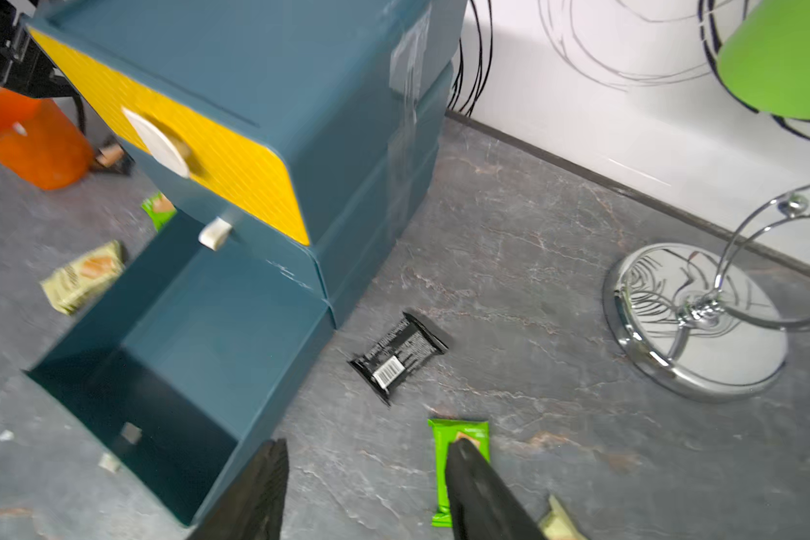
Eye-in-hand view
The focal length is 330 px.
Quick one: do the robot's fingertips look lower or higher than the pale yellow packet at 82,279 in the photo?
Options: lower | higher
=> lower
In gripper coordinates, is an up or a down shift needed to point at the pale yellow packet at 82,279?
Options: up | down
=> down
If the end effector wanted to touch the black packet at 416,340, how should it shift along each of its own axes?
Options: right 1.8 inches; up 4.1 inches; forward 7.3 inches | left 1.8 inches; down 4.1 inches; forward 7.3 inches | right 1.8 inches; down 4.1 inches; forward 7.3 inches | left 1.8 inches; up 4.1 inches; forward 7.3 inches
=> right 1.8 inches; down 4.1 inches; forward 7.3 inches
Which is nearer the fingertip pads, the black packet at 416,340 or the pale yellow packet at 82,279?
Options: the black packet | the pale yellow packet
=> the black packet
